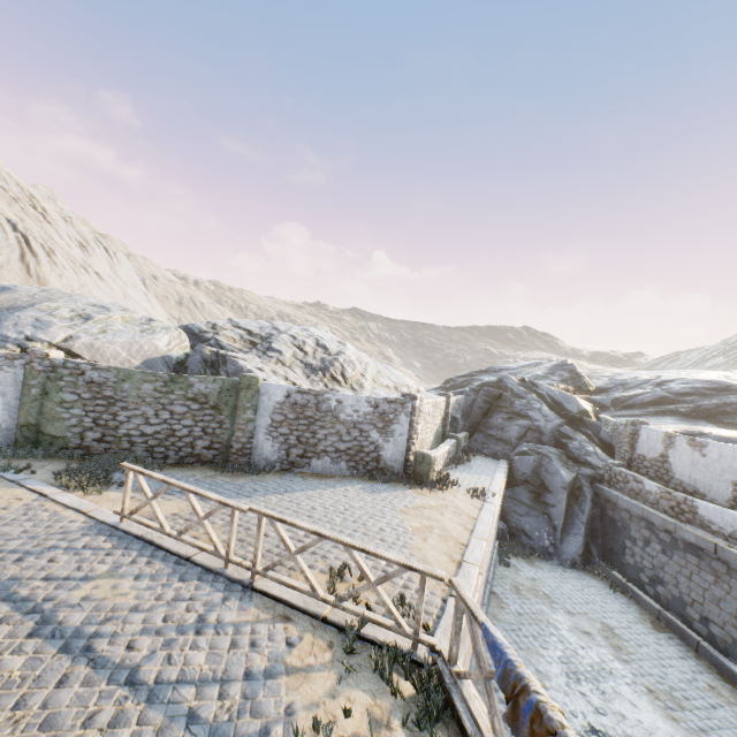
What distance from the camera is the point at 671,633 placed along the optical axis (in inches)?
469

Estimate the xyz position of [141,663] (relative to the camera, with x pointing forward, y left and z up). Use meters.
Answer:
(4.48, 2.77, -3.59)

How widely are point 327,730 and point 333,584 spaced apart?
2.64 meters

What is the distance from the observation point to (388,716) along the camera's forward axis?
4.21 meters

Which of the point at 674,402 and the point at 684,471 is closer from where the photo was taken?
the point at 684,471

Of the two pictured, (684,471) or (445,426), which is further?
(445,426)

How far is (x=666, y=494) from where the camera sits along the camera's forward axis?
1380 centimetres

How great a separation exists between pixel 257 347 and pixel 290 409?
8.48 metres

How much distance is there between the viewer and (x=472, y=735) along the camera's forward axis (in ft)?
13.0

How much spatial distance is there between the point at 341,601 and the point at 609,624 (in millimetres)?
11399

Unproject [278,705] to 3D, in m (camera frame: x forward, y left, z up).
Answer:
(4.17, 1.02, -3.81)

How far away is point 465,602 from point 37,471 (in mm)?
11611

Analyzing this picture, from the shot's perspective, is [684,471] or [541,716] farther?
[684,471]

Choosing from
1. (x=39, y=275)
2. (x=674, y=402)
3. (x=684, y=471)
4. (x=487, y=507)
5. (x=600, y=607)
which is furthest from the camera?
(x=39, y=275)

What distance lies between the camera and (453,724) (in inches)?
166

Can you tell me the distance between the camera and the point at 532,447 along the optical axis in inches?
729

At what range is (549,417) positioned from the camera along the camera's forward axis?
1969 centimetres

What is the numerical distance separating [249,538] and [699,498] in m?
15.7

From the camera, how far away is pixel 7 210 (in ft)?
126

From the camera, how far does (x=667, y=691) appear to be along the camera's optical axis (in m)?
9.45

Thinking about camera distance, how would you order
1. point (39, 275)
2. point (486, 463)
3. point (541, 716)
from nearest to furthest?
point (541, 716)
point (486, 463)
point (39, 275)

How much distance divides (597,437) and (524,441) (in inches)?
153

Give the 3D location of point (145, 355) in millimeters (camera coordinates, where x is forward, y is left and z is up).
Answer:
(14977, 9056, 538)
